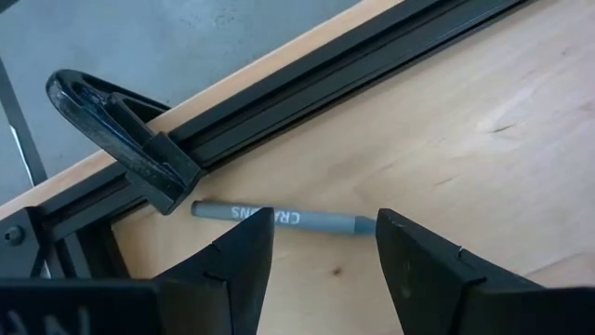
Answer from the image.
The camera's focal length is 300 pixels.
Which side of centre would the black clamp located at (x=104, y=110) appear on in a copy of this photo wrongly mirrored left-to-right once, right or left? right
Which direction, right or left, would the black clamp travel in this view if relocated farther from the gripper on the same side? left
